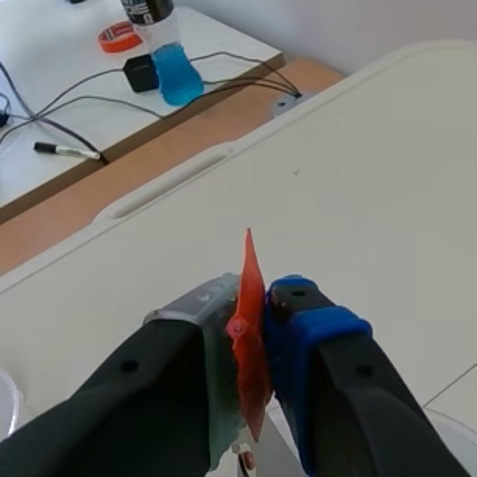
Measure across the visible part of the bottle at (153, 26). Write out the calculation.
Real size ≈ 6.0 cm
Edges: (139, 32), (177, 18)
Size in pixels = √((177 − 139)² + (32 − 18)²) = 40 px
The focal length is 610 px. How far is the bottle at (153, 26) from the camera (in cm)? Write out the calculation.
Depth = focal length × real size ÷ size in pixels = 610 × 6.0 ÷ 40 = 91.5 cm
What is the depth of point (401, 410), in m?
0.080
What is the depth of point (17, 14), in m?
1.396
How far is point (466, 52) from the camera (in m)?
0.500
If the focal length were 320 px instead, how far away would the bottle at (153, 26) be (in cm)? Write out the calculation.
Depth = focal length × real size ÷ size in pixels = 320 × 6.0 ÷ 40 = 48.0 cm
